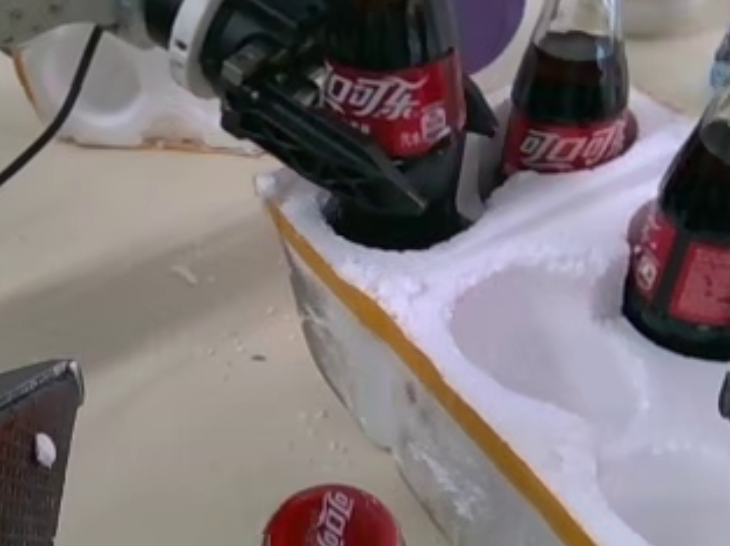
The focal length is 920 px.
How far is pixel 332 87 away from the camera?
13.21 inches

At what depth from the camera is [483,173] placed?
381 mm

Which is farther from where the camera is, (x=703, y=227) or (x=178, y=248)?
(x=178, y=248)

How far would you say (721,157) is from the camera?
311mm

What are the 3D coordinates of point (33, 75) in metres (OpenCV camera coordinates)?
(-0.202, -0.121, 0.557)

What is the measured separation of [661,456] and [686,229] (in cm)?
7.7

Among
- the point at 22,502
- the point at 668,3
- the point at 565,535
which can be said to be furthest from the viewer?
the point at 668,3

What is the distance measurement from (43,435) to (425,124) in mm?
270

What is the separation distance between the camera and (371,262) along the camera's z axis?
1.143ft

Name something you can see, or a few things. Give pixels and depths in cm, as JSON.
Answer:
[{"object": "crate", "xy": [560, 488], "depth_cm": 26.8}, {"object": "cola bottle", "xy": [388, 24], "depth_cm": 31.8}]

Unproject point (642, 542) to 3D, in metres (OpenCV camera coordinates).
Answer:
(0.076, 0.074, 0.257)

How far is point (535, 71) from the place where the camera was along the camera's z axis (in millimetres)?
383

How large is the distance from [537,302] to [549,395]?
1.58 inches

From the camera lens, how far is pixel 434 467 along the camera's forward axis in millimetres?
342

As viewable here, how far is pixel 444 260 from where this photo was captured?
35.1 cm

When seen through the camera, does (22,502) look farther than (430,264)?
No

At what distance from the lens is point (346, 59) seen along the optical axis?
1.074 feet

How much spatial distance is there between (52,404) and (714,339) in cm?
29.1
